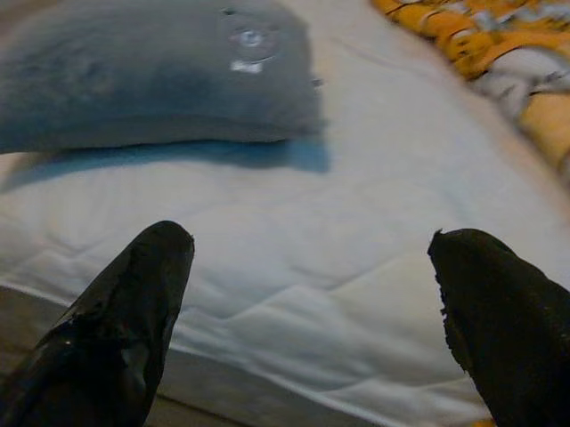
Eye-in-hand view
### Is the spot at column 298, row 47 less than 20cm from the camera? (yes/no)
no

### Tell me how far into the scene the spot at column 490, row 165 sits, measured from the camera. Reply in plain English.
It's 40.8cm away.

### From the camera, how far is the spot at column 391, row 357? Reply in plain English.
Estimated at 31.1cm.

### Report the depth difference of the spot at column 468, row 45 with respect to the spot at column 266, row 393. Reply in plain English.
The gap is 16.5cm.

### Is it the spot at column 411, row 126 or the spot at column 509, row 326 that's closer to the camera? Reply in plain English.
The closer one is the spot at column 509, row 326.

